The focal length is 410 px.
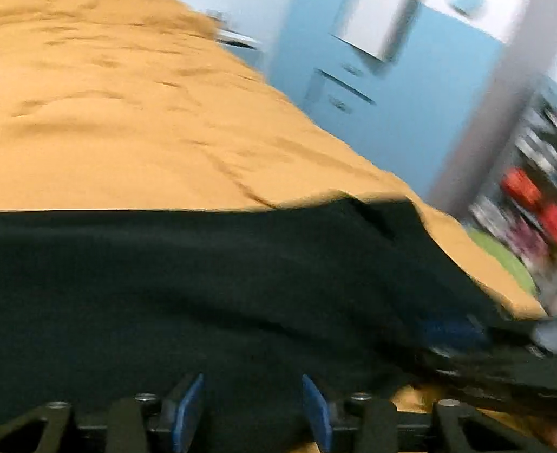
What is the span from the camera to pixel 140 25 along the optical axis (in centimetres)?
108.1

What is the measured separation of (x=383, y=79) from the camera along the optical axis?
1.602 meters

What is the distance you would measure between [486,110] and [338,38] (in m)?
0.807

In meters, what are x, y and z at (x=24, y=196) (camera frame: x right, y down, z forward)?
(-0.212, -0.032, 0.291)

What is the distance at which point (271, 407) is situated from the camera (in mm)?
173

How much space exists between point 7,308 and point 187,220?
148mm

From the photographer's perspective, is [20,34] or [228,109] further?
[20,34]

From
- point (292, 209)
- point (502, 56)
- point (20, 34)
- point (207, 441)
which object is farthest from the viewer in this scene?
point (502, 56)

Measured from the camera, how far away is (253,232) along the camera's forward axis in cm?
30.6

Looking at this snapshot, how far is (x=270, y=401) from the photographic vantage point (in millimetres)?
176

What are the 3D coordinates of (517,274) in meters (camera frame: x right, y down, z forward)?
(0.870, 0.147, 1.268)

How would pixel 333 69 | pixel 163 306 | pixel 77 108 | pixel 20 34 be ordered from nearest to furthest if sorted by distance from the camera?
pixel 163 306 < pixel 77 108 < pixel 20 34 < pixel 333 69

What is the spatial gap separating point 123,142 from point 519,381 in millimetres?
414

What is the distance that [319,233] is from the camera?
0.318m

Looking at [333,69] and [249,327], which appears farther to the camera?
[333,69]

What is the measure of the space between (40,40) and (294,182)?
711 millimetres

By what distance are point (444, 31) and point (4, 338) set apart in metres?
1.618

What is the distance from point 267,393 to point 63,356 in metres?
0.107

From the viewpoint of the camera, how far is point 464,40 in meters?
1.272

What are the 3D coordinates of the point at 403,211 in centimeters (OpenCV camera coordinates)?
(12.3, -1.7, 38.4)

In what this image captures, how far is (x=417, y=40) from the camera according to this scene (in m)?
1.428

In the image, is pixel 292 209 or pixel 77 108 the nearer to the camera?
pixel 292 209

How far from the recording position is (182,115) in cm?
53.7
